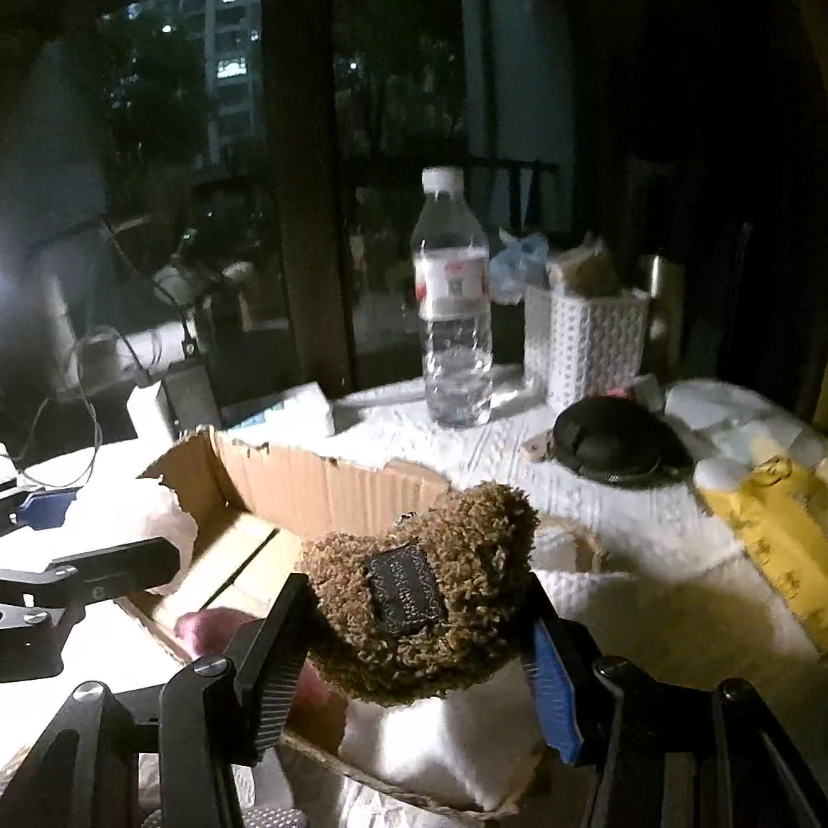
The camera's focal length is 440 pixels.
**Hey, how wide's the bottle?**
About 2.3 inches across.

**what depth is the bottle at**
About 12.1 inches from the camera.

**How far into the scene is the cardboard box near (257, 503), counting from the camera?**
Its depth is about 11.4 inches.

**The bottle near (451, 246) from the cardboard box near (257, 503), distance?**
I get 9.4 inches.

